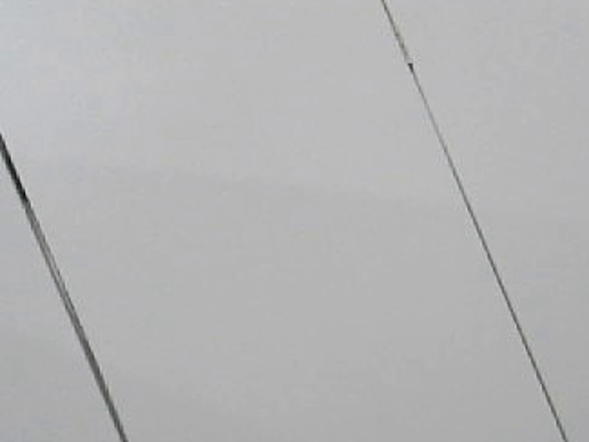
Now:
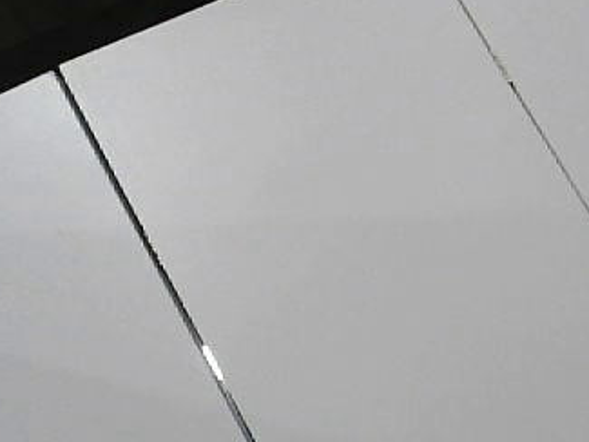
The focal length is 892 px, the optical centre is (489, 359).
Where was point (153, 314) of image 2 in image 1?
[11, 249]
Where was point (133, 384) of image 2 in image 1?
out of view
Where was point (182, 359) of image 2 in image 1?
[37, 299]
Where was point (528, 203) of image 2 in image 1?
[408, 190]
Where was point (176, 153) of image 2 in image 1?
[53, 80]
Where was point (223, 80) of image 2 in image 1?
[112, 10]
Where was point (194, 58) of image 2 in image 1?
out of view
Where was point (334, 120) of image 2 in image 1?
[225, 73]
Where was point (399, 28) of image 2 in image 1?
out of view
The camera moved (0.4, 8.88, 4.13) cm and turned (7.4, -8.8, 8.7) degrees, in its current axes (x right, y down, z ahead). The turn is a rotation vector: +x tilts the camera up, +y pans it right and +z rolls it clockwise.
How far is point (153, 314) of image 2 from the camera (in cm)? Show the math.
Match in image 1: (11, 249)
Lens distortion: small
With the camera's turn undone = (11, 249) rotated by (-7.4, 8.8, -8.7) degrees = (174, 426)
Parallax in y = 426 − 314 = 112 px
Pixels from centre = 426 − 359 = 67 px
Depth = (focal length × move down − pixels from centre × move ahead) / parallax = (892 × 8.88 − 67 × 4.13) / 112 = (7920.96 − 276.71) / 112 = 7644.25 / 112 = 68.3 cm
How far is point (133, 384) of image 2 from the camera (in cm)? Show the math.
Match in image 1: out of view, so can't triangulate
Depth by eye ≈ 66.5 cm
